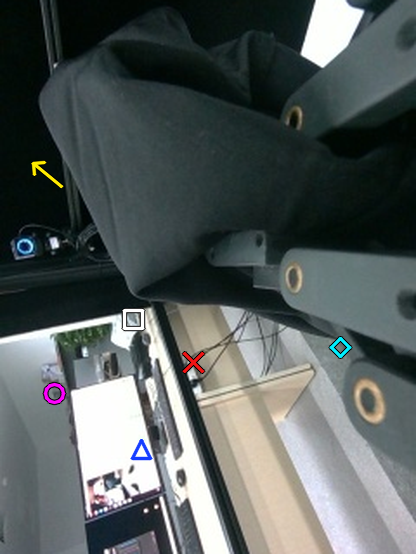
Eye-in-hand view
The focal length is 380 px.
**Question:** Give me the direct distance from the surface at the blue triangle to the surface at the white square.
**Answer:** 66 cm

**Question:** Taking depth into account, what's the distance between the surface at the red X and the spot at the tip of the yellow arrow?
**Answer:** 110 cm

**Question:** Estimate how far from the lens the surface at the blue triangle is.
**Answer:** 189 cm

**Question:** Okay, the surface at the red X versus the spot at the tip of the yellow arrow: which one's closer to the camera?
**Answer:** the spot at the tip of the yellow arrow

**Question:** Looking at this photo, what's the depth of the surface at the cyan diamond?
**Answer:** 169 cm

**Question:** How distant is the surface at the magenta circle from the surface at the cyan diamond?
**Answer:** 595 cm

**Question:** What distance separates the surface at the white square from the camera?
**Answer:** 213 cm

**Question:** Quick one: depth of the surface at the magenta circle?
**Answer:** 644 cm

